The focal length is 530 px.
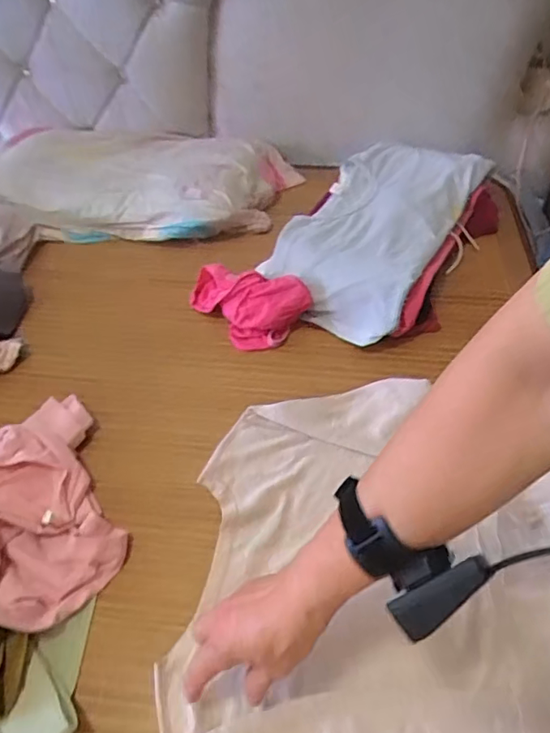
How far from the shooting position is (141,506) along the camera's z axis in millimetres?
606

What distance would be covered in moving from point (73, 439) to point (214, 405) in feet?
0.585

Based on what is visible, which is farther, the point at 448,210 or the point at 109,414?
the point at 448,210

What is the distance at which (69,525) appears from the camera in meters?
0.571

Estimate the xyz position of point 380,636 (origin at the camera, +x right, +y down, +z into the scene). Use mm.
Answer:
(97, 250, 491)

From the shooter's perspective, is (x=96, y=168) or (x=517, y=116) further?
(x=517, y=116)

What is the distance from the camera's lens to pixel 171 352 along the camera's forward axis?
77.2 cm

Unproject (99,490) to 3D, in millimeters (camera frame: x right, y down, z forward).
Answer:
(-205, 144, 618)

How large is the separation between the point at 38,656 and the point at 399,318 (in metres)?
0.568

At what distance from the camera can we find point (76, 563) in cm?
54.1

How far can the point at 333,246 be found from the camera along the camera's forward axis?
79.8cm

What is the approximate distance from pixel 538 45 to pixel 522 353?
3.552 ft

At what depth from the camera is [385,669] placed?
471 mm

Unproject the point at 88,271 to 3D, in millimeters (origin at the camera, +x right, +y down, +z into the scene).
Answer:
(-324, -166, 921)

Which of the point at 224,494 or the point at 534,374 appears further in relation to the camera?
the point at 224,494

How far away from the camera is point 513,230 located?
96.6cm

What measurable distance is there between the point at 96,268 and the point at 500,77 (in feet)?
2.941

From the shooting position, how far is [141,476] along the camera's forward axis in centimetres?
63.5

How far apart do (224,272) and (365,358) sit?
0.245 metres

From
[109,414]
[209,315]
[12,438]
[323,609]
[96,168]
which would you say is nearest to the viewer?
[323,609]

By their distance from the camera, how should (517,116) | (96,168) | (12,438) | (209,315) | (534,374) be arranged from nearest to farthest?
(534,374), (12,438), (209,315), (96,168), (517,116)

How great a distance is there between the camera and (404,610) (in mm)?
345

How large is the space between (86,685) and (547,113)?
126.4 centimetres
